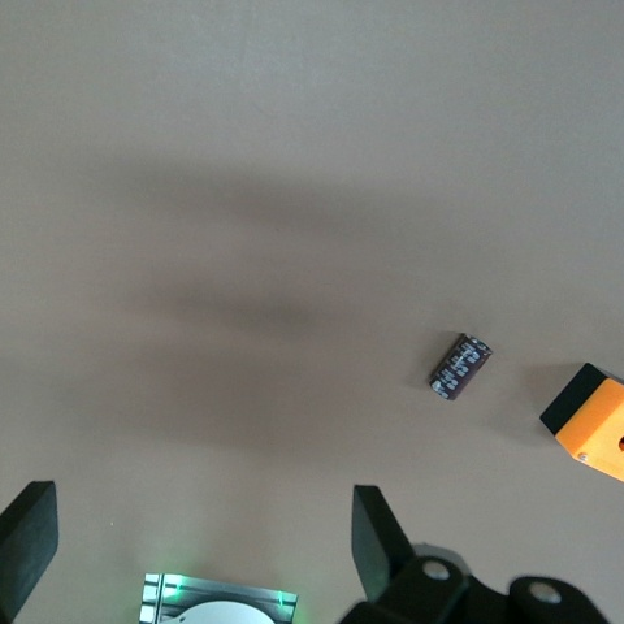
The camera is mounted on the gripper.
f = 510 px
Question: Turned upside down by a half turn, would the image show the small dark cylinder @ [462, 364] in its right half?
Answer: No.

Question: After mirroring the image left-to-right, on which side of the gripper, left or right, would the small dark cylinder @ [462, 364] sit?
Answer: Left.

